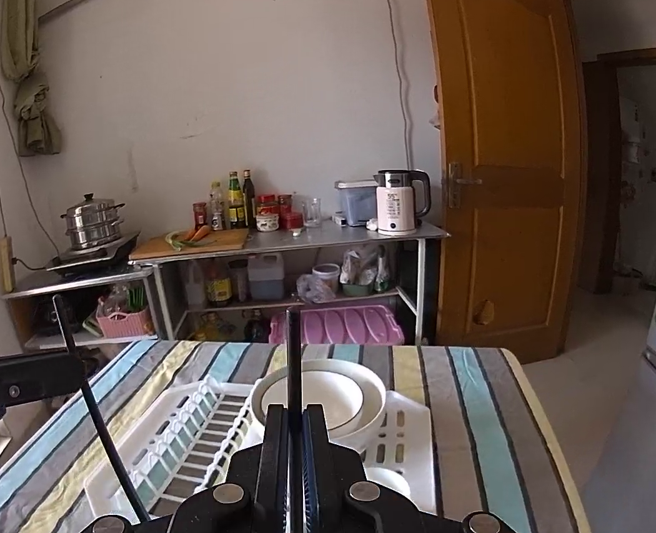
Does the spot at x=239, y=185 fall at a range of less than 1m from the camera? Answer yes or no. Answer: no
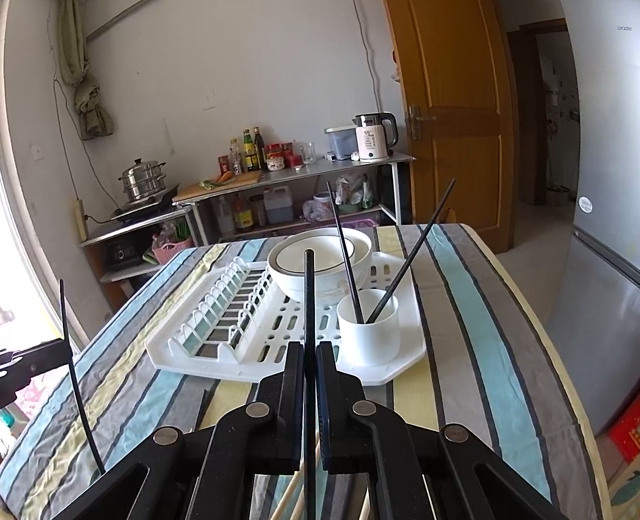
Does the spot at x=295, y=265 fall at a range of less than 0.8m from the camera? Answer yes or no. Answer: yes
